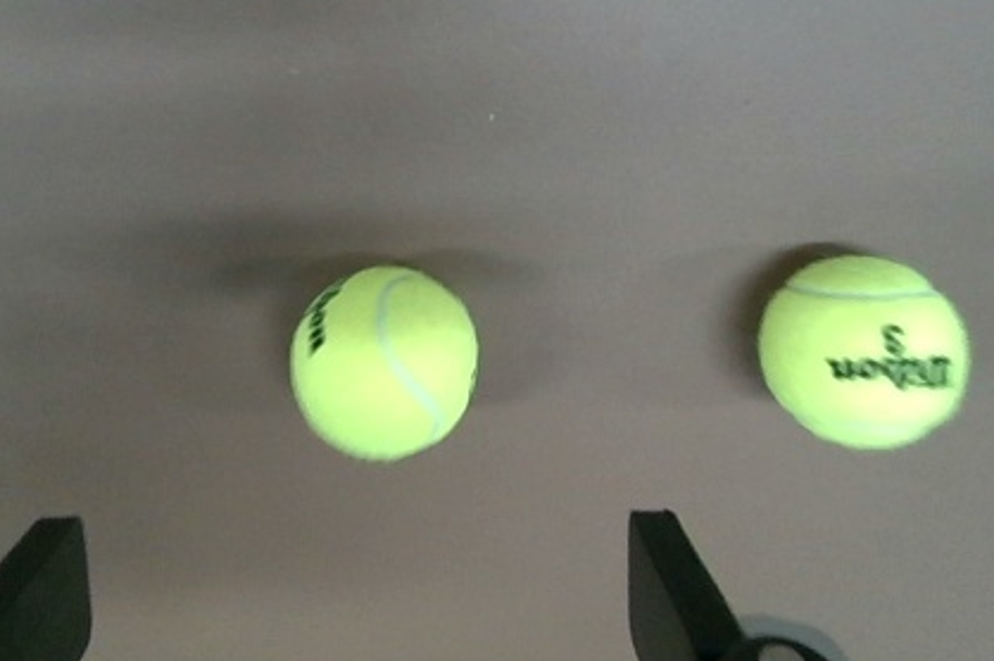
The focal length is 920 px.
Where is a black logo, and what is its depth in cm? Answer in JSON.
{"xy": [902, 369], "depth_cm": 30.0}
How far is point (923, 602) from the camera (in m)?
0.400
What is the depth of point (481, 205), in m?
0.351
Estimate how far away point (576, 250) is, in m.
0.355
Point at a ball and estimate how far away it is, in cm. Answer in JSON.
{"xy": [384, 345], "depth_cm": 30.5}
